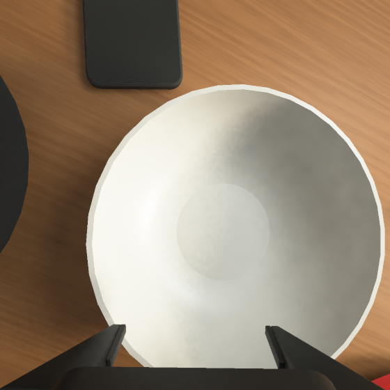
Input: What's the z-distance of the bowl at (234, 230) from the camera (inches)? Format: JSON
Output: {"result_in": 8.8}
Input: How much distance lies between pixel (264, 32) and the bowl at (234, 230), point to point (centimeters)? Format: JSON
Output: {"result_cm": 16.3}
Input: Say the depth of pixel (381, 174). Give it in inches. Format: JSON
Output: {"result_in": 10.1}
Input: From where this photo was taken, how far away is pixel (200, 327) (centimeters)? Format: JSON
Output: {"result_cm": 20.1}
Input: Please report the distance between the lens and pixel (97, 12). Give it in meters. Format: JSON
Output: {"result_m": 0.212}
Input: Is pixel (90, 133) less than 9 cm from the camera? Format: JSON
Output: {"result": false}
